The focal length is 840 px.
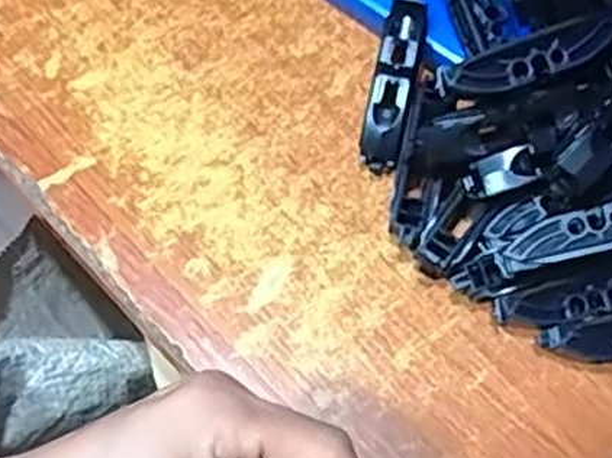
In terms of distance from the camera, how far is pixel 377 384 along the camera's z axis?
1.113ft

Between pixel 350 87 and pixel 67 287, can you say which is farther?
pixel 67 287

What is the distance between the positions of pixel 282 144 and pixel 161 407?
0.184 meters

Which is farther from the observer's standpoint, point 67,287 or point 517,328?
point 67,287

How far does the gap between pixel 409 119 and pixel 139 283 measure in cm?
13.5

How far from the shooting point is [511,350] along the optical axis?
0.348 meters

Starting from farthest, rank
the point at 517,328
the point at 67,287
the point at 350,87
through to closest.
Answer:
the point at 67,287, the point at 350,87, the point at 517,328

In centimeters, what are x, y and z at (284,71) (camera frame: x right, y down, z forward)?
(-1.0, -7.1, 39.9)

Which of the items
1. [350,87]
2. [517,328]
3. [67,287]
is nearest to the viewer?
[517,328]

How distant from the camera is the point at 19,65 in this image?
39.3 cm

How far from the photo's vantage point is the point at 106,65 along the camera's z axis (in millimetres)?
396

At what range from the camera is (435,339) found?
13.73 inches

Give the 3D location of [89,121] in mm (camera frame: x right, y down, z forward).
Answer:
(-97, -47, 384)

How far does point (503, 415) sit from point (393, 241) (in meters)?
0.087

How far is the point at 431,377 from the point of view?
1.122 ft

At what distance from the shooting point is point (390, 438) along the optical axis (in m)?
0.331

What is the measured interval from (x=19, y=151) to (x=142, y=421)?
196 mm

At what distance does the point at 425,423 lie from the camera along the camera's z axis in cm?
33.4

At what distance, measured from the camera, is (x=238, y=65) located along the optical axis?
399 millimetres

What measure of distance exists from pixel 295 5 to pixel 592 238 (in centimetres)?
18.2

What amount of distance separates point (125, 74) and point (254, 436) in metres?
0.224

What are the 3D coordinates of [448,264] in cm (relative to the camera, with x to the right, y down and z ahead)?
(5.9, 1.5, 34.7)
